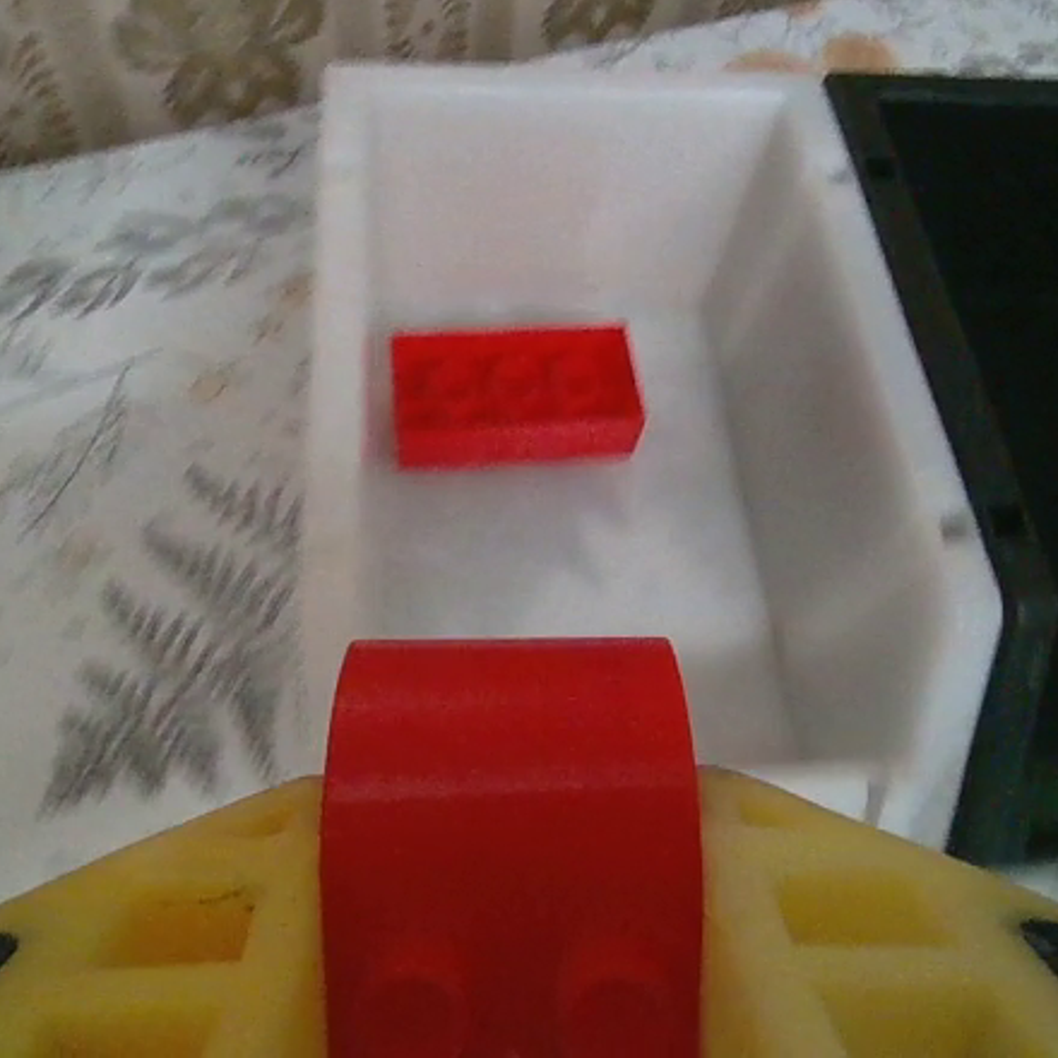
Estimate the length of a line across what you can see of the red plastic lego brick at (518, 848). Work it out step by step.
Actual span ≈ 3.1 cm
Opposite edges: (321, 848), (700, 848)
Span in the image = 700 − 321 = 379 px
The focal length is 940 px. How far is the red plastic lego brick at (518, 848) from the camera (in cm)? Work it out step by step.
Depth = focal length × actual span / span in the image = 940 × 3.1 / 379 = 7.7 cm
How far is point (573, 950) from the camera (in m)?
0.08
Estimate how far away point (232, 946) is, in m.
0.07
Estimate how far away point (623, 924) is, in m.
0.08
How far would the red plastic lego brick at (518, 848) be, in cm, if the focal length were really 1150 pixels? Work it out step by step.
Depth = focal length × actual span / span in the image = 1150 × 3.1 / 379 = 9.4 cm
